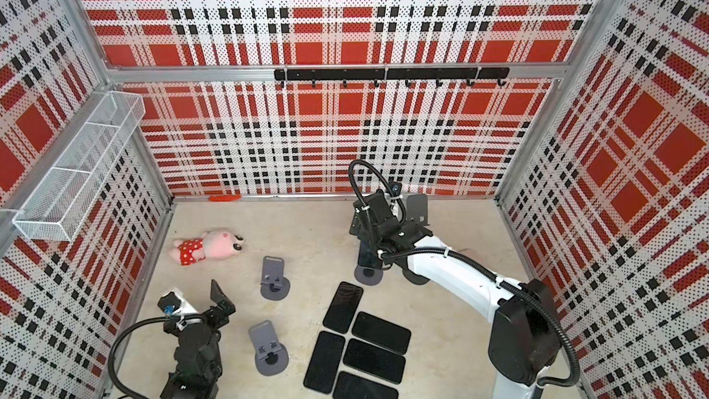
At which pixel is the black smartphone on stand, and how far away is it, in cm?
(378, 398), 81.9 cm
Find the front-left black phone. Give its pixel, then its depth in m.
(327, 351), 0.884 m
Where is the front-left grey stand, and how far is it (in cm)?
(271, 355), 82.3 cm
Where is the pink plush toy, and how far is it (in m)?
(216, 244), 1.016 m
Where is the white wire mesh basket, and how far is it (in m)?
(56, 209), 0.693 m
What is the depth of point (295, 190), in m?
1.288
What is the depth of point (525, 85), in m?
0.958
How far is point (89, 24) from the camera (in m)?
0.827
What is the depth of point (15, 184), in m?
0.659
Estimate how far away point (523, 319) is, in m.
0.472
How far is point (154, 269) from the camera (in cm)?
106.3
